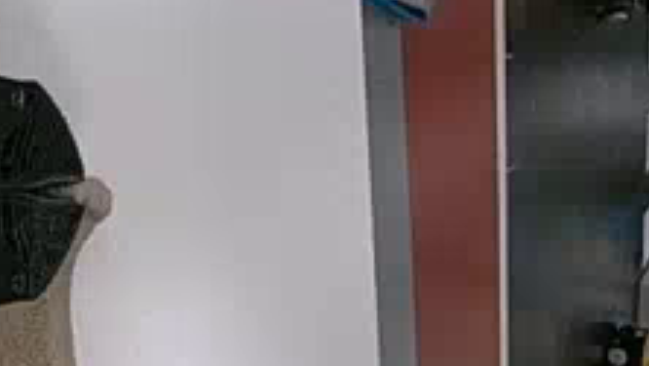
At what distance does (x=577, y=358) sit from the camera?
4.39 meters

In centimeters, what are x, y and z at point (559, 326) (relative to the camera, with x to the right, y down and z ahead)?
(145.9, 89.3, 399.6)

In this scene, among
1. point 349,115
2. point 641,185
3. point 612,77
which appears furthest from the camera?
point 641,185

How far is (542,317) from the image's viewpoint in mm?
3689

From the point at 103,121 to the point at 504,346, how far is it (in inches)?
126.68

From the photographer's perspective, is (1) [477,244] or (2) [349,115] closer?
(2) [349,115]

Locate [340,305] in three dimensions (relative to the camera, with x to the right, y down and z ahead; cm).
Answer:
(1.0, 8.1, 42.0)

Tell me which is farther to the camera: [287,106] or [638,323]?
[638,323]

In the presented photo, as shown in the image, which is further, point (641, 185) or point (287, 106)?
point (641, 185)

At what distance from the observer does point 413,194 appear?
2307mm

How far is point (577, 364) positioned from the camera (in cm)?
439.9

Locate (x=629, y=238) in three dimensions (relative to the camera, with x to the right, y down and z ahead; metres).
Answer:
(2.651, 0.485, 5.621)

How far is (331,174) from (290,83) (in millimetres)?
68

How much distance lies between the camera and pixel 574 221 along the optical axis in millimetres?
4104

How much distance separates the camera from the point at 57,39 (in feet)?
0.81

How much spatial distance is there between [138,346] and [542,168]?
3.48 metres

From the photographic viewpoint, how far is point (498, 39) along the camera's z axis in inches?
113.35

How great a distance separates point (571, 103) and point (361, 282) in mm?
3812

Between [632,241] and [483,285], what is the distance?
3.44 meters

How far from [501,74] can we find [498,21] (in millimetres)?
235

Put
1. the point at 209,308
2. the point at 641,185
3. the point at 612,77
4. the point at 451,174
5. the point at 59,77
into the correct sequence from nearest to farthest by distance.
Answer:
1. the point at 59,77
2. the point at 209,308
3. the point at 451,174
4. the point at 612,77
5. the point at 641,185

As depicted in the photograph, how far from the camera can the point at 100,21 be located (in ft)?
0.86

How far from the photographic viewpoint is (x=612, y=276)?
5146 mm
